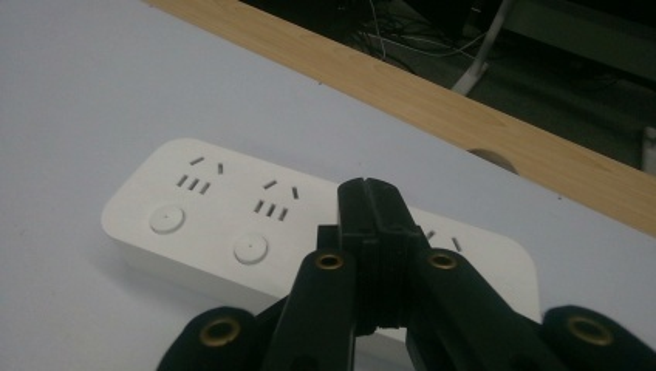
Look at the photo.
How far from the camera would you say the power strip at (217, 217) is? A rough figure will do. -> 16 cm.
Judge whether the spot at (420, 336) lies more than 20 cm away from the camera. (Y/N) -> N.
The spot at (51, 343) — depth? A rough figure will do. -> 15 cm.
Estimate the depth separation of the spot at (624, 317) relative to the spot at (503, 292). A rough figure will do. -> 3 cm.
